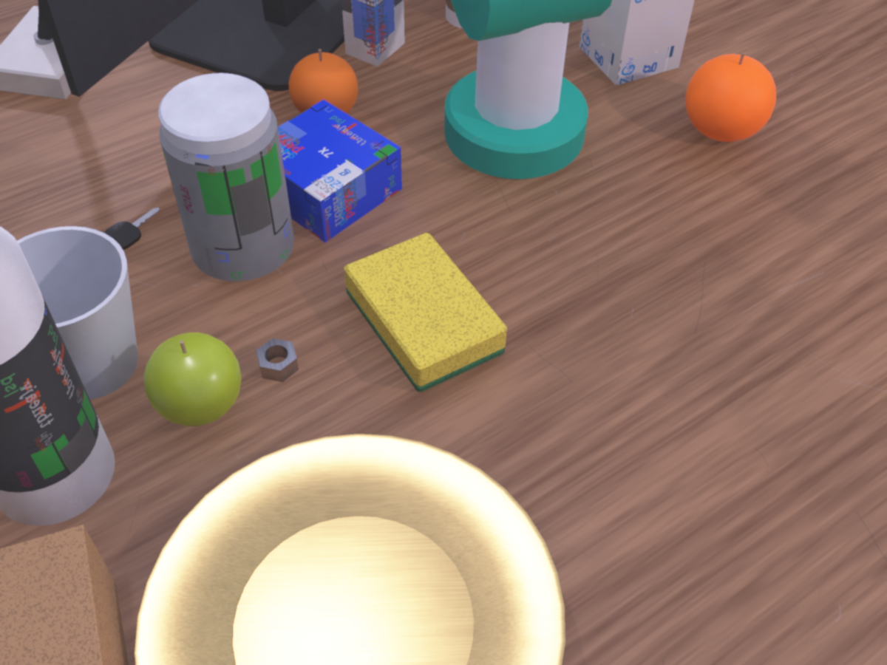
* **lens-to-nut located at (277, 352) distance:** 68.0 centimeters
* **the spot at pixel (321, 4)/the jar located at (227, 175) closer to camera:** the jar located at (227, 175)
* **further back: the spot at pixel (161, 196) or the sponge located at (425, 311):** the spot at pixel (161, 196)
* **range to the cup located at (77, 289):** 66.8 centimeters
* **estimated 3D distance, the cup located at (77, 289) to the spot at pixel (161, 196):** 14.8 centimeters
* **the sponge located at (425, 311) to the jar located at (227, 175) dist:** 16.2 centimeters
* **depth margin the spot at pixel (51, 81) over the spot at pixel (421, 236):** 13.2 centimeters
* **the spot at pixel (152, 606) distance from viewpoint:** 54.6 centimeters
